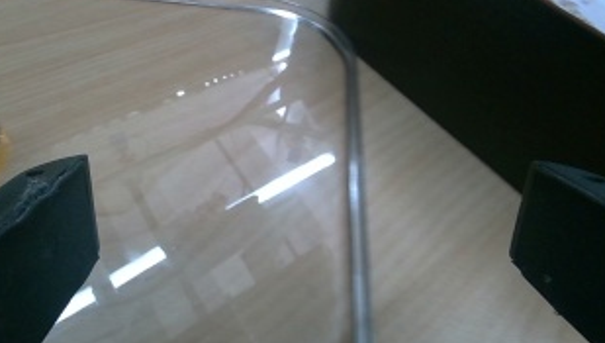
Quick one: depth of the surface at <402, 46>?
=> 6.9 in
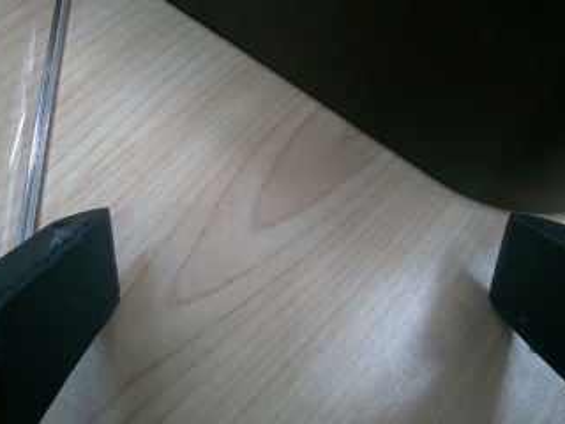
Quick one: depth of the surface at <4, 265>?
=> 2.4 in
